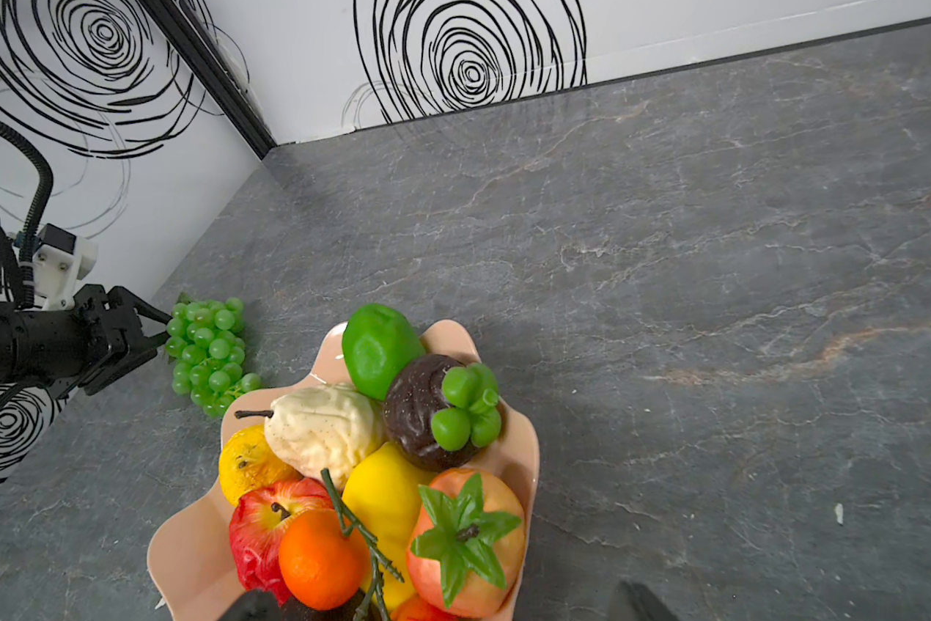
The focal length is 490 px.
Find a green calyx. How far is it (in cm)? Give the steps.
Location: (465, 531)
Opposite edges: (413, 553), (521, 519)
Size in pixels = √((521 − 413)² + (553 − 519)²) = 113 px
Actual size ≈ 4.5 cm
Distance = focal length × actual size ÷ size in pixels = 490 × 4.5 ÷ 113 = 19.5 cm
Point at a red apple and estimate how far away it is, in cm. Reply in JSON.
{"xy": [264, 512], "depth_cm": 28.3}
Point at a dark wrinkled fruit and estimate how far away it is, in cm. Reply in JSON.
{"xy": [416, 399], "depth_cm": 25.8}
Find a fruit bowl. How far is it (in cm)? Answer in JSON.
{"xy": [190, 556], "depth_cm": 31.4}
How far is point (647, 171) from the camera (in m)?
0.42
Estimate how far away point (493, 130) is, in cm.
56.5
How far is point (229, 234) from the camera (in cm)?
70.5
